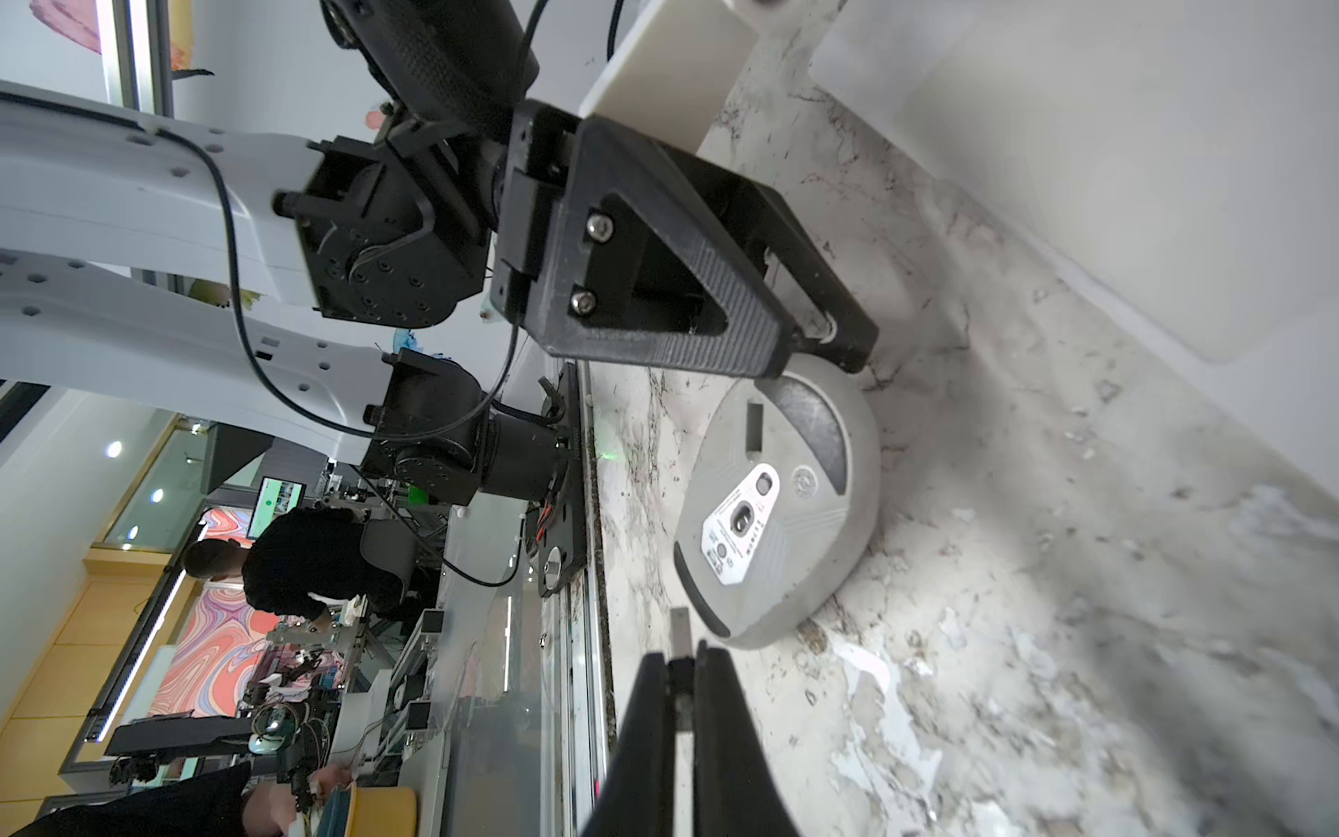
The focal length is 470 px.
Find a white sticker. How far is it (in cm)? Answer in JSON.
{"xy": [732, 527], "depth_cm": 16.3}
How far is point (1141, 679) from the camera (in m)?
0.10
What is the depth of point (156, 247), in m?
0.19
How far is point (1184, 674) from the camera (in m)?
0.10
